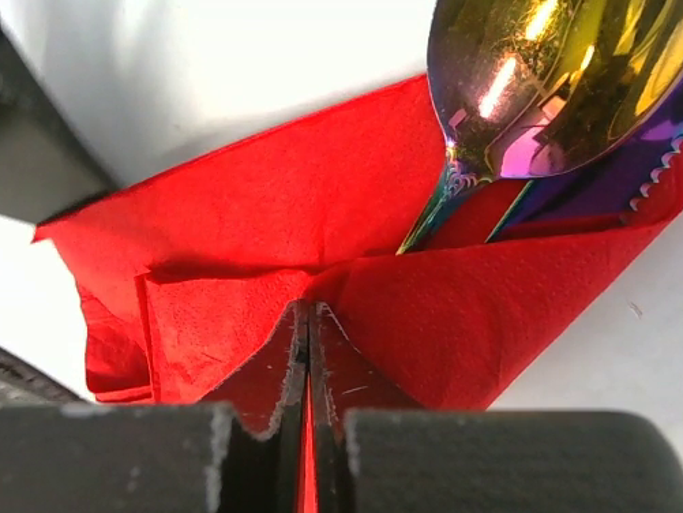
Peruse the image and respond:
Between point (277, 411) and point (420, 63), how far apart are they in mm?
82

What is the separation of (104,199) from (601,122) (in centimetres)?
14.3

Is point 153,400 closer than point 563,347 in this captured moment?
No

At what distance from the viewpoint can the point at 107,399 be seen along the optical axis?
198 mm

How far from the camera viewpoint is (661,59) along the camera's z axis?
85 mm

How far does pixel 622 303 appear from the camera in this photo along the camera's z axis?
11.4cm

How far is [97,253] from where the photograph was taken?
0.183m

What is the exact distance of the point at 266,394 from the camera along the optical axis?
83 mm

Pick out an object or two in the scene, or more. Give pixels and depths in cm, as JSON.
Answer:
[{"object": "paper napkin", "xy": [241, 223], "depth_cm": 15.3}, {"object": "spoon", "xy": [574, 36], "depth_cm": 8.7}]

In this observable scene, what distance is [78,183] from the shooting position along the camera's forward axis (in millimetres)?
164

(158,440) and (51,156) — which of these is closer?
(158,440)

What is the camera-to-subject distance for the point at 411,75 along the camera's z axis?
121 mm

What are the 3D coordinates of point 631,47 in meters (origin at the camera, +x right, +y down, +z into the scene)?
(0.046, -0.033, 0.085)

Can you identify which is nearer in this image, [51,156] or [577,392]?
[577,392]

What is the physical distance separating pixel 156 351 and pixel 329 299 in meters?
0.074

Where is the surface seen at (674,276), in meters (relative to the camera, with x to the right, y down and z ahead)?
(0.065, 0.004, 0.107)

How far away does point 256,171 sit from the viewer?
0.476 feet

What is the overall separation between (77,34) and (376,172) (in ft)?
0.391
